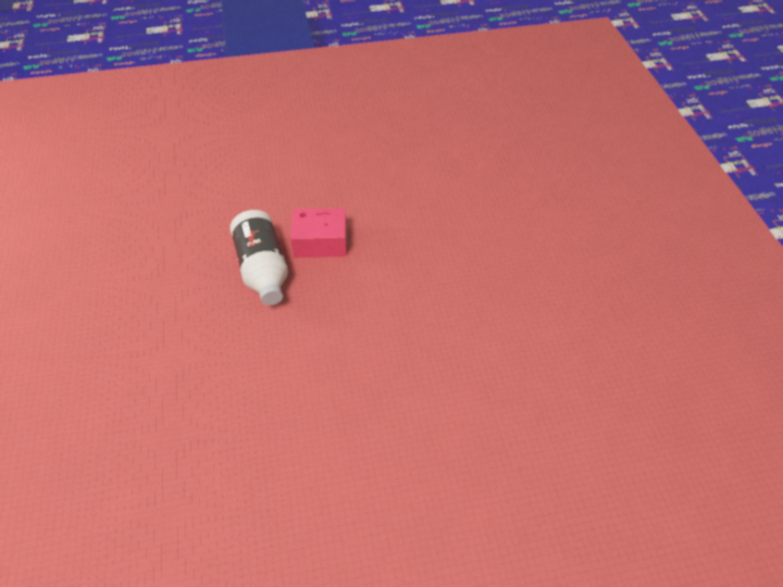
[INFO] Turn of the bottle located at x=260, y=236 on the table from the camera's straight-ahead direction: 19 deg
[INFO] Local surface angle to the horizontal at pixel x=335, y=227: 0 deg
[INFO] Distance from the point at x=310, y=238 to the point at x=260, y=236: 0.075 meters
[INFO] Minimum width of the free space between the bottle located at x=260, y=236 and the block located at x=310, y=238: 0.017 meters
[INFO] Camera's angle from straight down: 39 deg
